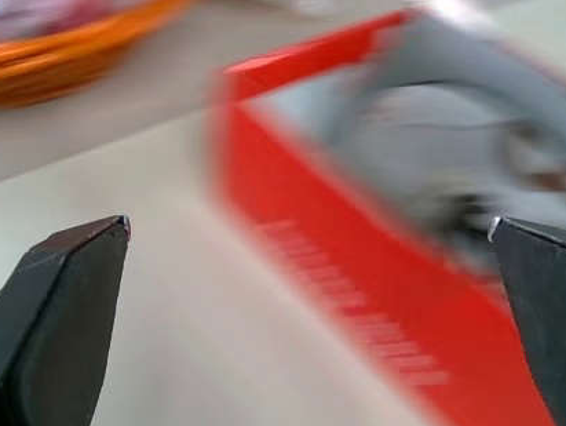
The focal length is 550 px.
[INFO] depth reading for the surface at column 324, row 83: 27 centimetres
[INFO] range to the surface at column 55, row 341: 7 centimetres
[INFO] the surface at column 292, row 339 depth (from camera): 23 centimetres
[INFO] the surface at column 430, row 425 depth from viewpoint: 21 centimetres
